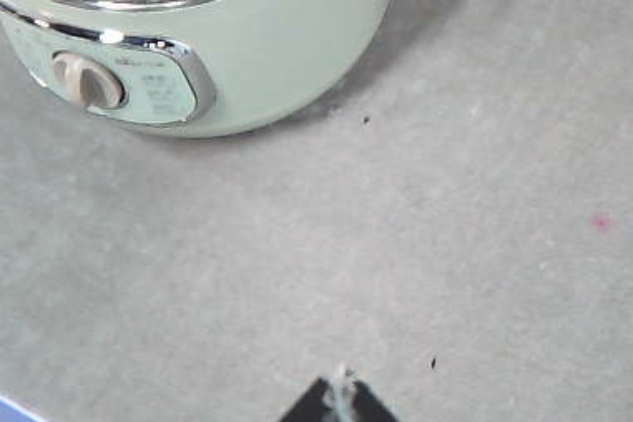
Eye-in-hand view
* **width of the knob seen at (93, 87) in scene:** 38 millimeters
